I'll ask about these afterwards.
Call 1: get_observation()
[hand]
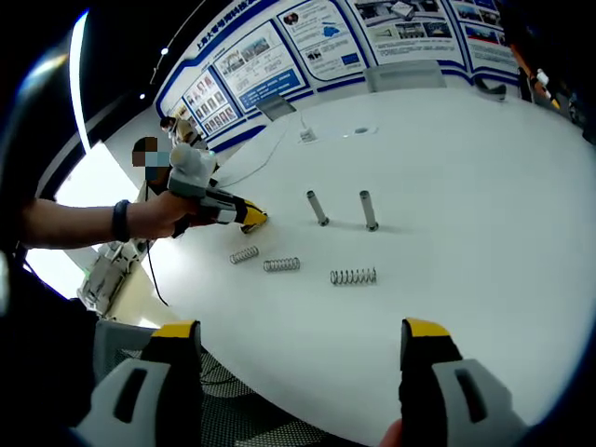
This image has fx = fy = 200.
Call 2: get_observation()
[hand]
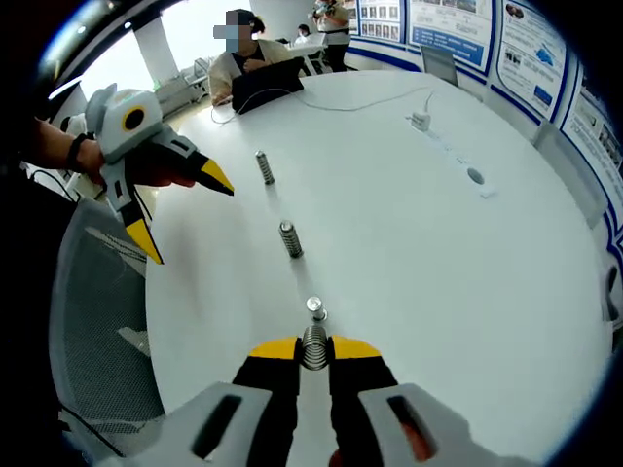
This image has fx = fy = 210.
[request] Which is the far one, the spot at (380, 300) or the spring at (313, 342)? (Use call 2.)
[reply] The spot at (380, 300).
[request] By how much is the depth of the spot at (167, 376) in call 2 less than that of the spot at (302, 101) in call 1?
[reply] 74.2 inches.
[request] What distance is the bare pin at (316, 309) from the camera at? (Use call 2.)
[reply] 5.9 inches.
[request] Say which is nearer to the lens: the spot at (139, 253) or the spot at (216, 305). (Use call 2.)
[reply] The spot at (216, 305).
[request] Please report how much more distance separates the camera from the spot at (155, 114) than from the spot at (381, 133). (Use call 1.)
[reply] 103.4 inches.
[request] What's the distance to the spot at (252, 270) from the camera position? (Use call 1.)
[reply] 11.3 inches.
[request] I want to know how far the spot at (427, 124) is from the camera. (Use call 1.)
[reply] 14.7 inches.
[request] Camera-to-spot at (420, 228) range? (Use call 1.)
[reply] 8.3 inches.
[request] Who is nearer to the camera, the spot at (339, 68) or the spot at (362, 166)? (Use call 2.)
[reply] The spot at (362, 166).
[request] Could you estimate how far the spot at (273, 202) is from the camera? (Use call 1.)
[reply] 15.6 inches.
